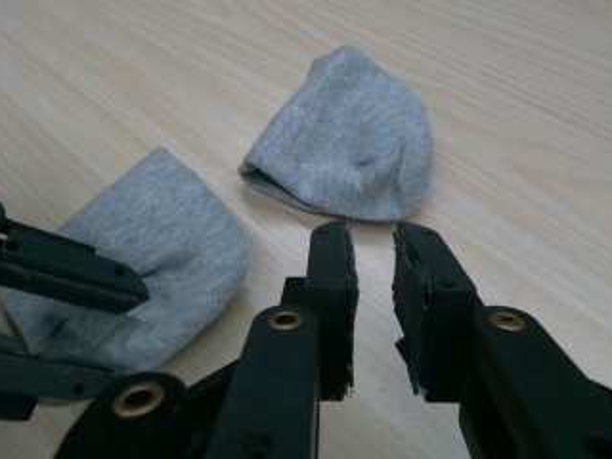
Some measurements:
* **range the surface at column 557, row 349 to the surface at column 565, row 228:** 14.3 centimetres
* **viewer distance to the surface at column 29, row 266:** 12.6 centimetres
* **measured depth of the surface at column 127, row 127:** 21.7 centimetres
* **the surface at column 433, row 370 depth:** 7.3 centimetres
